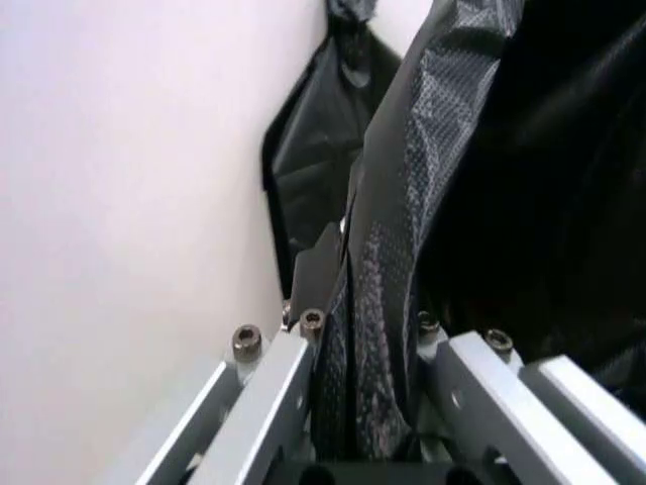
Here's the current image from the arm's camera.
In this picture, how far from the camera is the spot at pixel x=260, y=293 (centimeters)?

45 cm

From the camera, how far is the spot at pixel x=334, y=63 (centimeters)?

44 cm

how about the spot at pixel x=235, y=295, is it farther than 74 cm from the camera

No

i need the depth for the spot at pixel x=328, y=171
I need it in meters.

0.44 m

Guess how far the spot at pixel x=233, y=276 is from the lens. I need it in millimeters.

425 mm

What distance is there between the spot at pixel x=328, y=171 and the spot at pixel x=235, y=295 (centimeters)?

17 cm

